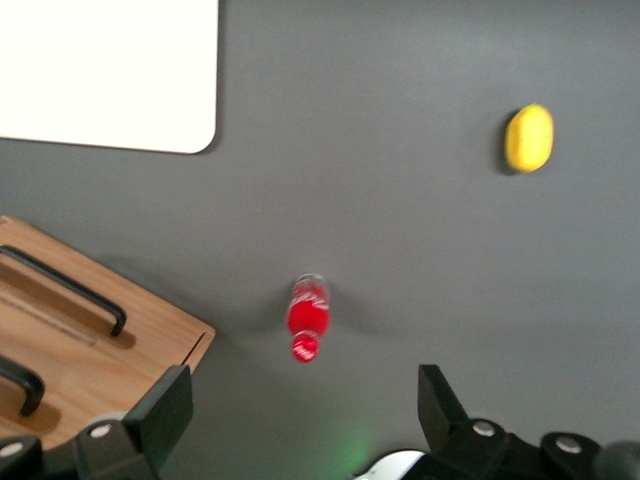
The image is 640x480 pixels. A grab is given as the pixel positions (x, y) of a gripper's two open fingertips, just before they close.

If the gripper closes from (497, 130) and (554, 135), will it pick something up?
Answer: Yes

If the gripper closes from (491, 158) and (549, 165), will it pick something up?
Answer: Yes

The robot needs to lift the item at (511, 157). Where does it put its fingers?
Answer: [[494, 143], [553, 131]]

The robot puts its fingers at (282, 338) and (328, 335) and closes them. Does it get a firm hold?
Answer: Yes

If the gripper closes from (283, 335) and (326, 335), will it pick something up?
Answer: Yes

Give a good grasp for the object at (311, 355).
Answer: [[283, 337], [327, 338]]

